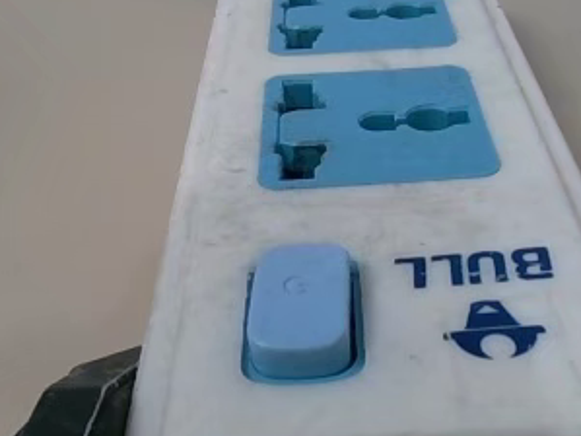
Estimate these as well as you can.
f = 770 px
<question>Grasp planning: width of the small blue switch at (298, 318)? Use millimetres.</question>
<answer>I'd estimate 11 millimetres.</answer>
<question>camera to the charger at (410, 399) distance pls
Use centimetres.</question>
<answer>Close to 7.6 centimetres.</answer>
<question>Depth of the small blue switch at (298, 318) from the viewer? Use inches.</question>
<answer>Roughly 3.1 inches.</answer>
